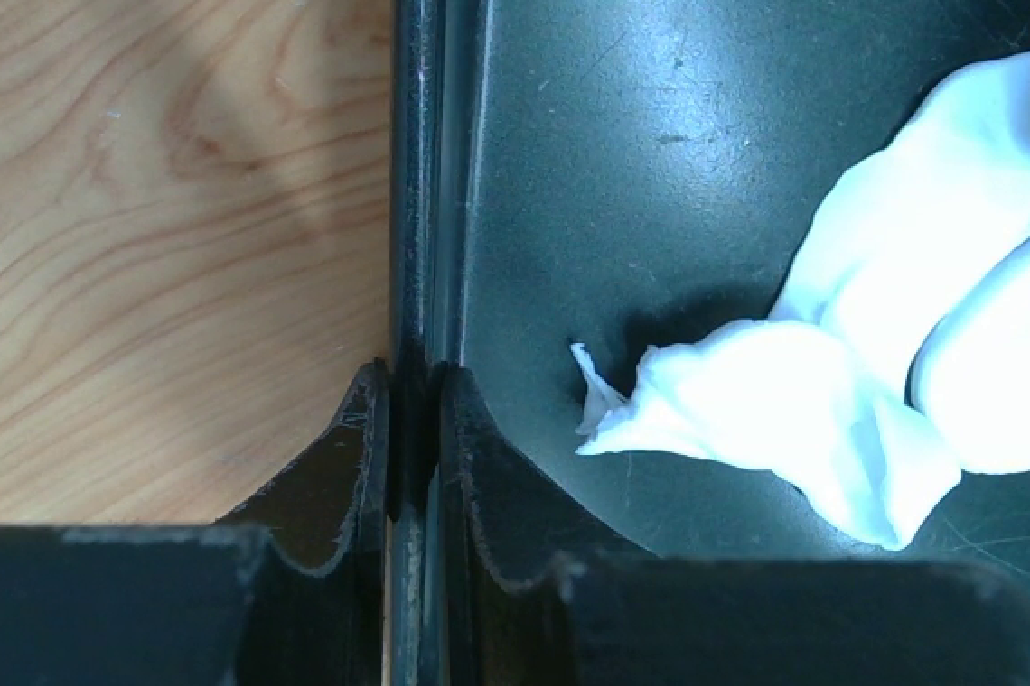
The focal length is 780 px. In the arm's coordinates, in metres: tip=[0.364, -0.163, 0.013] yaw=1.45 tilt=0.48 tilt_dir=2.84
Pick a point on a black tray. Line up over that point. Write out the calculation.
Black tray: at (716, 6)
Spot straight below the gripper: (416, 378)
Offset right in the image ≈ 0.048 m
Offset up in the image ≈ 0.068 m
Image right, in the arm's axes = (cos(yaw), sin(yaw)) = (cos(1.45), sin(1.45)) = (0.121, 0.993)
Image up, in the arm's axes = (-sin(yaw), cos(yaw)) = (-0.993, 0.121)
Move = offset right × image right + offset up × image up = 0.048 × (0.121, 0.993) + 0.068 × (-0.993, 0.121) = (-0.062, 0.056) m
Target = tip + move = (0.364, -0.163) + (-0.062, 0.056) = (0.302, -0.107) m
Distance to move = √((-0.062)² + 0.056²) = 0.084 m
Lined up to begin with (within 0.02 m)? 0.084 ≥ 0.02, so no
